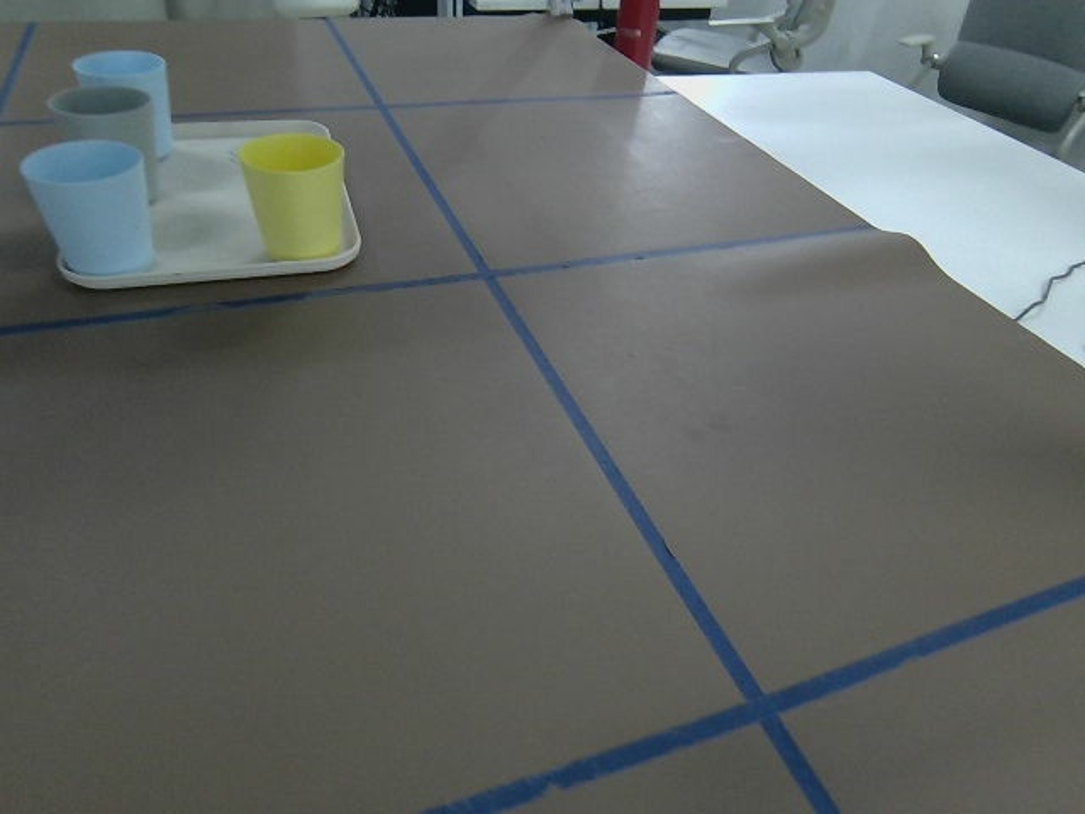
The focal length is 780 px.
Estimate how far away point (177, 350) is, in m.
0.526
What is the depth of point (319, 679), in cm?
34.7
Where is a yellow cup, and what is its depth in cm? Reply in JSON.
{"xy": [292, 170], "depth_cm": 61.5}
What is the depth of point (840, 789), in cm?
32.6
